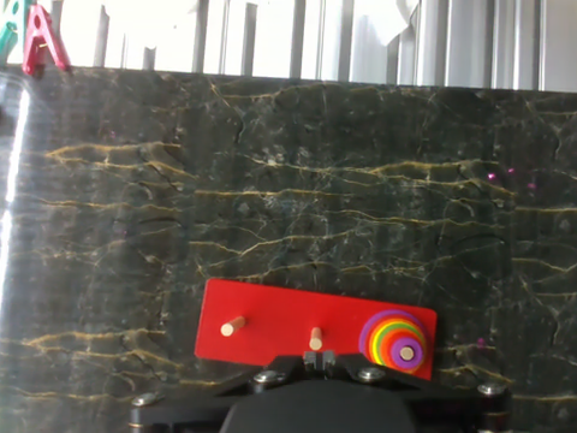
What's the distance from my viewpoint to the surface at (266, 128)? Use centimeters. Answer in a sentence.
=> The surface at (266, 128) lies at roughly 44.3 centimeters from the camera.
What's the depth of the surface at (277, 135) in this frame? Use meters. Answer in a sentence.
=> Looking through the camera, the surface at (277, 135) is about 0.442 meters away.
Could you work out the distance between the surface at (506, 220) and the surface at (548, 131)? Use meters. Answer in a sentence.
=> As the crow flies, the surface at (506, 220) to the surface at (548, 131) is 0.082 meters.
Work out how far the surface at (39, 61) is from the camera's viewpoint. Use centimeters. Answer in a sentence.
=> The distance between the lens and the surface at (39, 61) is 45.5 centimeters.
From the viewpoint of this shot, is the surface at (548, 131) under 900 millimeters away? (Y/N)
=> Y
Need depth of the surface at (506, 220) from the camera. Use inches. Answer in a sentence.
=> The range from the camera to the surface at (506, 220) is 16.7 inches.
